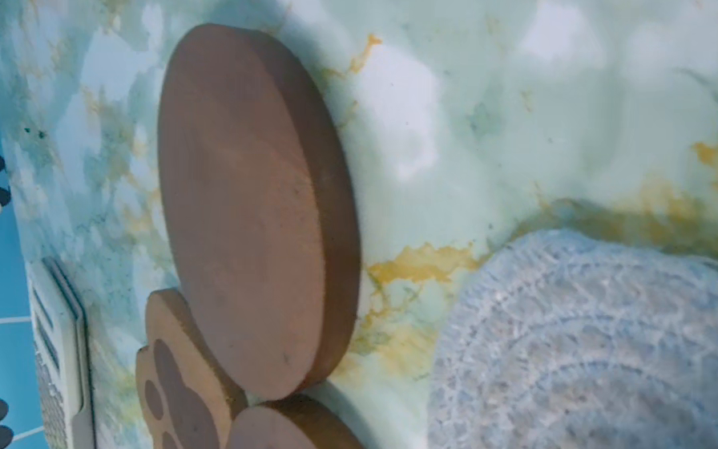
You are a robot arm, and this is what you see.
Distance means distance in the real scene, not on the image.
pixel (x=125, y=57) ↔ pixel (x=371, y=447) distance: 0.202 m
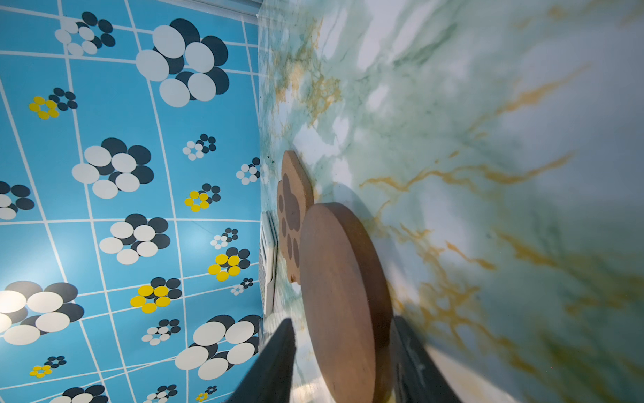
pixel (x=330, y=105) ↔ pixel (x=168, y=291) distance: 0.644 m
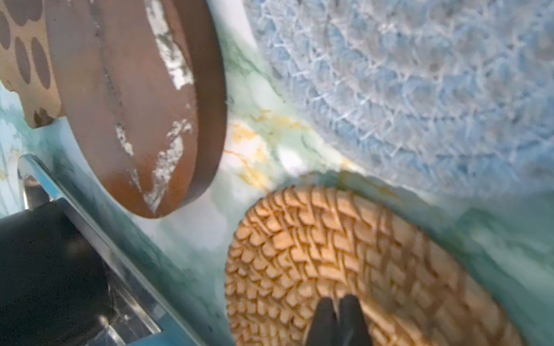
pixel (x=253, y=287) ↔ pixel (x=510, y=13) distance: 0.114 m
